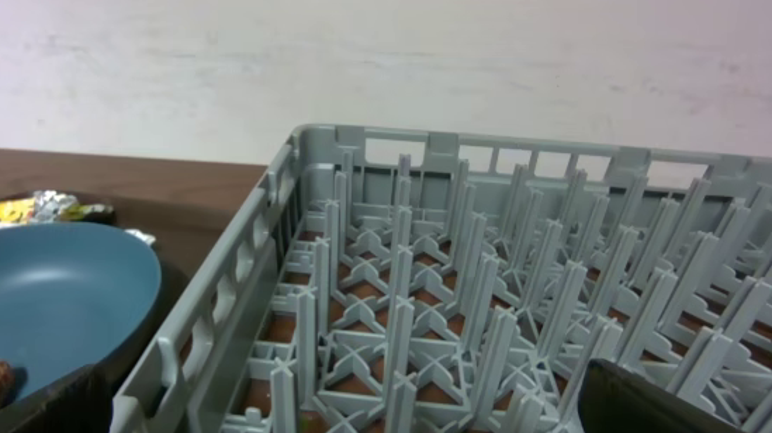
Does the end effector need a leftward or rightward shift to align with the blue plate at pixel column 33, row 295?
Answer:
left
How far does the hand need to go straight ahead to be even with the blue plate?
Answer:
about 23cm
